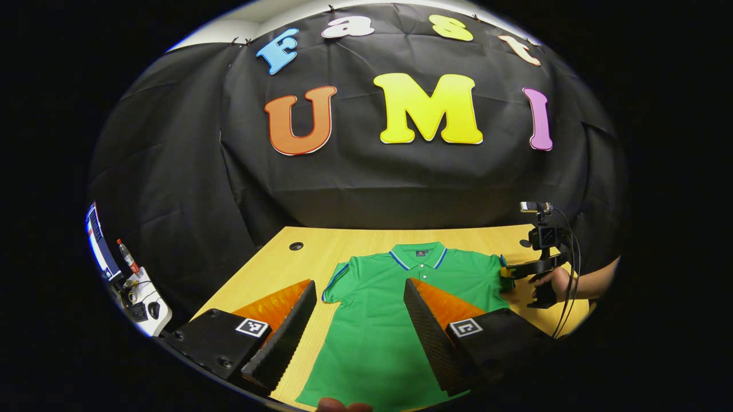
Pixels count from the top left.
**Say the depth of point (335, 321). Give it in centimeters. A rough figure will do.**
30 cm from the camera.

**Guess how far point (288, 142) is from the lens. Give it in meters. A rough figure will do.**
Roughly 0.60 m.

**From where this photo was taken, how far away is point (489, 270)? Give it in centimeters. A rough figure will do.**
Its depth is about 37 cm.

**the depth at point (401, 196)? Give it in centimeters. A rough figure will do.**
That's 59 cm.

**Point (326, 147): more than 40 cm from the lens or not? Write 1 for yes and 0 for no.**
1

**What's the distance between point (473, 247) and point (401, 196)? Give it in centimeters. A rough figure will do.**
Straight line: 30 cm.

